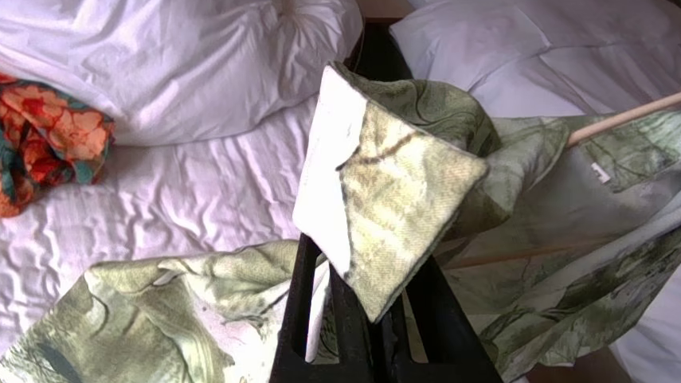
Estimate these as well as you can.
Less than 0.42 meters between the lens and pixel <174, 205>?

No

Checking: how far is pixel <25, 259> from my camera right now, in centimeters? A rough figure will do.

75 centimeters

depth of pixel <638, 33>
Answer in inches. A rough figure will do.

77 inches

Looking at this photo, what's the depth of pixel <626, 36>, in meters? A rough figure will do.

1.91 meters

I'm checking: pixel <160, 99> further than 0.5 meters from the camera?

Yes

